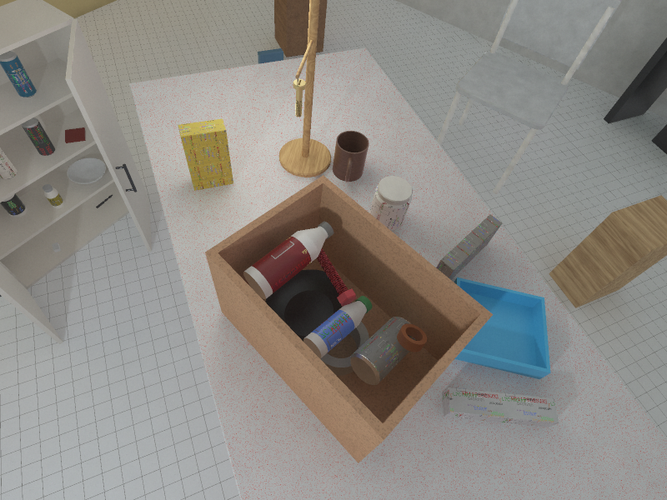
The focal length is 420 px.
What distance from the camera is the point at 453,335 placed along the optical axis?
74.0cm

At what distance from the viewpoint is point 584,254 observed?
1761 millimetres

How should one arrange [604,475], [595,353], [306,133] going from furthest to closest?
[306,133] → [595,353] → [604,475]

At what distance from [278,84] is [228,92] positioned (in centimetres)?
15.4

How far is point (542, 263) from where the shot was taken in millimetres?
2005

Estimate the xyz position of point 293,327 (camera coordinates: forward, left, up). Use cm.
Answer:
(79.1, 7.6, -14.6)

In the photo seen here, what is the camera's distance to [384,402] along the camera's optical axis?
77.7 centimetres

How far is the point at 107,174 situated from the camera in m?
1.758

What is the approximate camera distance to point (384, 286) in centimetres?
81.9

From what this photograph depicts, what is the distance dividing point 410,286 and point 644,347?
5.374 feet

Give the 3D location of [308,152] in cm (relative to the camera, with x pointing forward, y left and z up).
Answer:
(108.4, 6.3, 25.0)

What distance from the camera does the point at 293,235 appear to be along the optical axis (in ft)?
2.432

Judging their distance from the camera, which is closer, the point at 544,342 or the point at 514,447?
the point at 514,447

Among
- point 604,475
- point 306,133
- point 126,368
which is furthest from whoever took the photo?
point 126,368

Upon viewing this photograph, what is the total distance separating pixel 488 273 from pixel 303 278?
43.3cm

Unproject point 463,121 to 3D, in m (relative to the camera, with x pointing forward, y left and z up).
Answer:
(2.488, -0.765, 0.760)

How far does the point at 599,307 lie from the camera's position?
6.232ft

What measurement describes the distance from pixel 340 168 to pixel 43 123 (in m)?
1.251

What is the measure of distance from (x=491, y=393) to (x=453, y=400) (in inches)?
2.98

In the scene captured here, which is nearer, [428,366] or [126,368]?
[428,366]

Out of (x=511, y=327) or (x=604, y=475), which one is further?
(x=511, y=327)

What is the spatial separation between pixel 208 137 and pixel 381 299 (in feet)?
1.640

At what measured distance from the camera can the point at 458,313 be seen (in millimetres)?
693
